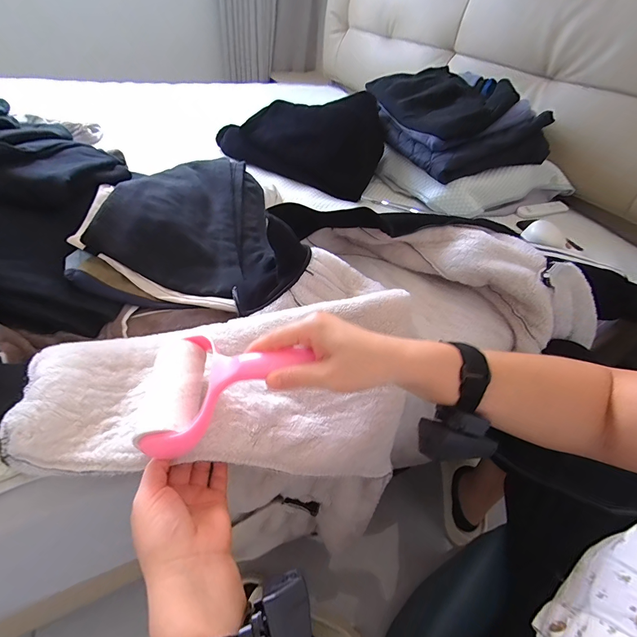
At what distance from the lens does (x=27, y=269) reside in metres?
0.409

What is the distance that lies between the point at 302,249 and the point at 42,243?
13.64 inches

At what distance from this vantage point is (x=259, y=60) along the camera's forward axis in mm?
2210

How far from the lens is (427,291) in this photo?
0.575 metres

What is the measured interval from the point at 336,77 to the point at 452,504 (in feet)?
6.495

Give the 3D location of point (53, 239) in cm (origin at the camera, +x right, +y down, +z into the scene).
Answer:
(-35.5, -10.6, 44.2)

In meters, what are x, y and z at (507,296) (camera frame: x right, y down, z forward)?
(0.320, -0.037, 0.557)

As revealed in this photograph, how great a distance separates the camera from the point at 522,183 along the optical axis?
2.751ft

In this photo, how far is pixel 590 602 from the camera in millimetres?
218

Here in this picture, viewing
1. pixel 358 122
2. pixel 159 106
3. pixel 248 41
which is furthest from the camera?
pixel 248 41

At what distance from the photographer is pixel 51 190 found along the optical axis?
17.57 inches

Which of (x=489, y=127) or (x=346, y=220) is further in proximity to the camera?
(x=489, y=127)

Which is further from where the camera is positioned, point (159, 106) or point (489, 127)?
point (159, 106)

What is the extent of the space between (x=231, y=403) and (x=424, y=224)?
1.473ft

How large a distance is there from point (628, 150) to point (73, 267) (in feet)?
3.672

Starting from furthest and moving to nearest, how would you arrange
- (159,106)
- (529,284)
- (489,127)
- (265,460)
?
(159,106) > (489,127) > (529,284) > (265,460)

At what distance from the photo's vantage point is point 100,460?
0.308m

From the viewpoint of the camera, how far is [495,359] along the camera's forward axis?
1.020 ft

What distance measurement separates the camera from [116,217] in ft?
1.598

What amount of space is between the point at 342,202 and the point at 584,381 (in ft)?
2.261

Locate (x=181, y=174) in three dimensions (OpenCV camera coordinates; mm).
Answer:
(-294, -308, 704)

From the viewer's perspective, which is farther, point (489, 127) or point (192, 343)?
point (489, 127)

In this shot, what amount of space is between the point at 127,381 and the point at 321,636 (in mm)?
577
